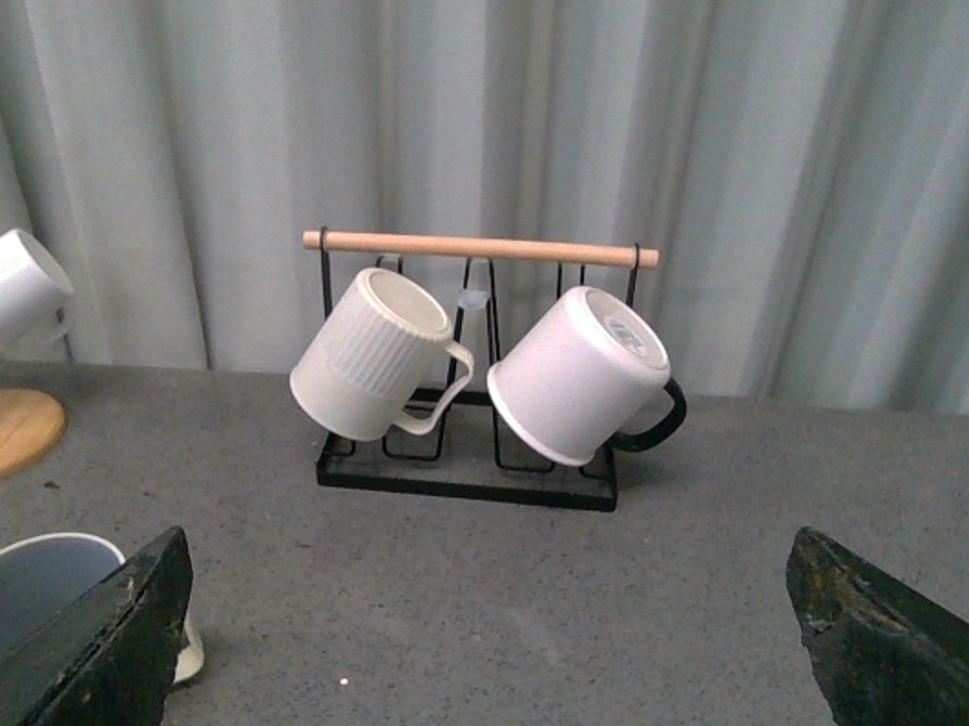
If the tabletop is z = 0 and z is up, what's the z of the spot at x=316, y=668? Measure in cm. 0.0 centimeters.
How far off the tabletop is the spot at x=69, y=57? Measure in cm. 28.8 centimeters.
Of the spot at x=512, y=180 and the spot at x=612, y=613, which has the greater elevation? The spot at x=512, y=180.
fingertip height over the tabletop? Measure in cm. 28.2 centimeters.
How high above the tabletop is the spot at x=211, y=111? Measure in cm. 24.3 centimeters.
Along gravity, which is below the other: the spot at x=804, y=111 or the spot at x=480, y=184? The spot at x=480, y=184.
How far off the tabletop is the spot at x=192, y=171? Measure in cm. 19.2 centimeters.
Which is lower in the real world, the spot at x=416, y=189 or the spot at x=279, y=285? The spot at x=279, y=285.
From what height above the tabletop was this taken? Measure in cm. 35.3 centimeters.
